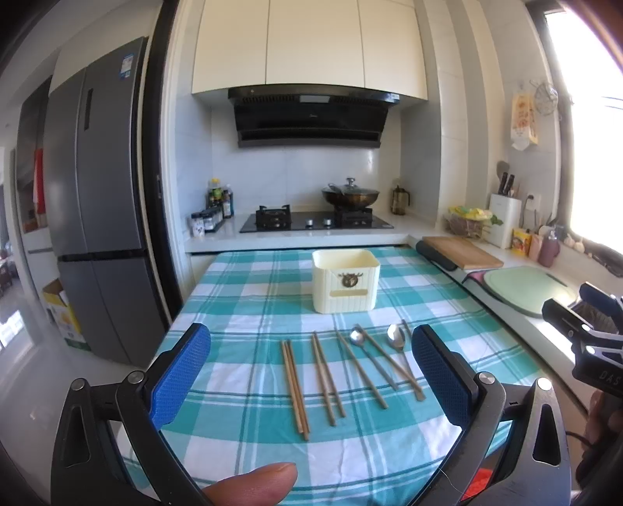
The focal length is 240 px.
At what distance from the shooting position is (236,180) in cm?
144.1

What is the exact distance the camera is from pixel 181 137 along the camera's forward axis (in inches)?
34.68

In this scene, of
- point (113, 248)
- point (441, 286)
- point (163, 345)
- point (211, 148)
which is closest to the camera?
point (163, 345)

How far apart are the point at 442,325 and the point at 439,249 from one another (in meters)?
0.399

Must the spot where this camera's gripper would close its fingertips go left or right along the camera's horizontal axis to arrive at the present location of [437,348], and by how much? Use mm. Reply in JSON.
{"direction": "right", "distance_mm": 54}

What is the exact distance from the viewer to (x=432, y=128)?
1052 mm

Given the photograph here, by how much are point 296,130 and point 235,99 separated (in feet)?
1.370

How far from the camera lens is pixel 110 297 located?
0.959 meters

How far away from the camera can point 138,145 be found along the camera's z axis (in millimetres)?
723

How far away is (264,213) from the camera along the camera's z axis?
1.230 m

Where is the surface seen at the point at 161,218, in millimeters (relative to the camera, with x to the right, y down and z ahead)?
(-615, -164, 850)

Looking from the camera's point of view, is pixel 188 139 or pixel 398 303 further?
pixel 188 139

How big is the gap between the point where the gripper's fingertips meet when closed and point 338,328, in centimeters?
43.4

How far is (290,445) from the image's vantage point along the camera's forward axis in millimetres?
268

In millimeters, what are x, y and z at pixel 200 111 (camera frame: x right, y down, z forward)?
(-606, -809, 1055)

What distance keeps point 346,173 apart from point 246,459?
1553 mm

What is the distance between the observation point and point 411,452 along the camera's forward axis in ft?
0.772

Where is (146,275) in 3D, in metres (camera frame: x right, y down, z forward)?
(-0.758, 0.082, 0.935)

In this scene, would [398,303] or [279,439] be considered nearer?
[279,439]

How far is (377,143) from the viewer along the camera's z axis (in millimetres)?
1361

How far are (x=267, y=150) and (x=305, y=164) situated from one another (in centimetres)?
25.8

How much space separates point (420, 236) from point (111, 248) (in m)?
1.478

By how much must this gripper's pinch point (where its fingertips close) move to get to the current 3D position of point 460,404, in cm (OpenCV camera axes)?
(5.4, 1.8, -6.9)

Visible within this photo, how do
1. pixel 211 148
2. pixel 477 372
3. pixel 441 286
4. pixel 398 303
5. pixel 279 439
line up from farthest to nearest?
pixel 211 148
pixel 441 286
pixel 398 303
pixel 477 372
pixel 279 439

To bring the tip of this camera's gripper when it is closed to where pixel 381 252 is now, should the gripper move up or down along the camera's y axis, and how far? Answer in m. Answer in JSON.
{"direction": "up", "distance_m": 0.058}

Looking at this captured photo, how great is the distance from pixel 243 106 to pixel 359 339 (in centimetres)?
125.4

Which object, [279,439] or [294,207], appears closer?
[279,439]
